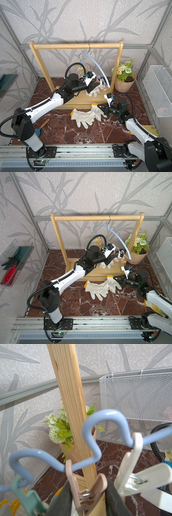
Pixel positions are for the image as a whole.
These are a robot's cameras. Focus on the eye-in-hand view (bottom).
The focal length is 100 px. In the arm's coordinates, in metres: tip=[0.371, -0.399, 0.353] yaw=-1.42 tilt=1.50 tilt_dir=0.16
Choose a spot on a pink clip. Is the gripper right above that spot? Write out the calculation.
Pink clip: at (98, 485)
Going straight down, the gripper lands at: (88, 484)
Error right in the image ≈ 0.010 m
Error up in the image ≈ -0.013 m
Image right, in the arm's axes = (cos(yaw), sin(yaw)) = (cos(-1.42), sin(-1.42)) = (0.150, -0.989)
Image up, in the arm's axes = (-sin(yaw), cos(yaw)) = (0.989, 0.150)
Move = error right × image right + error up × image up = 0.010 × (0.150, -0.989) + (-0.013) × (0.989, 0.150) = (-0.011, -0.012) m
Target = tip + move = (0.371, -0.399) + (-0.011, -0.012) = (0.360, -0.411) m
Length of the move = √((-0.011)² + (-0.012)²) = 0.016 m
Lined up (within 0.02 m)? 0.016 < 0.02, so yes
